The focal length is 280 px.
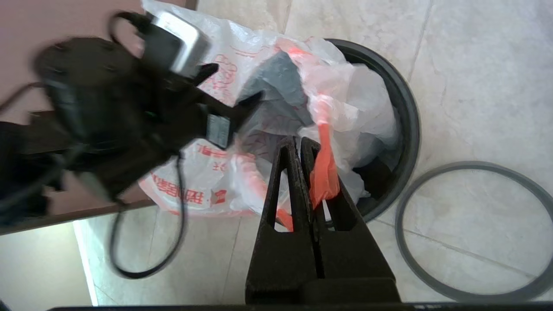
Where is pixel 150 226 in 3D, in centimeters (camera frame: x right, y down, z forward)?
(-39.7, 22.9, 89.1)

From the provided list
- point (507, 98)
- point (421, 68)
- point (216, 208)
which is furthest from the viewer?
point (216, 208)

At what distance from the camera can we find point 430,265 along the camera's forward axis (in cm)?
53.1

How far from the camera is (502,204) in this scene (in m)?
0.477

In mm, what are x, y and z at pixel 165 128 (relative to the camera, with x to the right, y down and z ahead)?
(-101, -24, 259)

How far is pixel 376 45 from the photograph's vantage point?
1.874ft

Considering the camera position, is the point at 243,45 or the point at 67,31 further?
the point at 243,45

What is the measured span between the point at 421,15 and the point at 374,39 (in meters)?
0.093

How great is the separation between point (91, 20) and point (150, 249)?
662mm

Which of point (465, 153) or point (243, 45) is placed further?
point (243, 45)

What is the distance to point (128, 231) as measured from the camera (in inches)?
37.03

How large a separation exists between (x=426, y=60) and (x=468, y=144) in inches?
6.91

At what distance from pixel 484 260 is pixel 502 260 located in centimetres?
2.5

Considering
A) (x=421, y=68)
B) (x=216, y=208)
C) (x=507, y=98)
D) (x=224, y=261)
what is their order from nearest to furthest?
(x=507, y=98) < (x=421, y=68) < (x=216, y=208) < (x=224, y=261)

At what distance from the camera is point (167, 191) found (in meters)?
0.644

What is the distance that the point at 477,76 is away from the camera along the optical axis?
489mm

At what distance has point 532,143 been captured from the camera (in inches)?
17.97

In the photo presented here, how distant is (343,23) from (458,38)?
0.736ft

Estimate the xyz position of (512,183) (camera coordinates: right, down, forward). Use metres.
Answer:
(0.407, 0.049, 0.470)

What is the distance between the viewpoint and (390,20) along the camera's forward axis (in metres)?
0.555

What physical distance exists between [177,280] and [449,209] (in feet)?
2.475

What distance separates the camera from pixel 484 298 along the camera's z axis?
0.493 metres
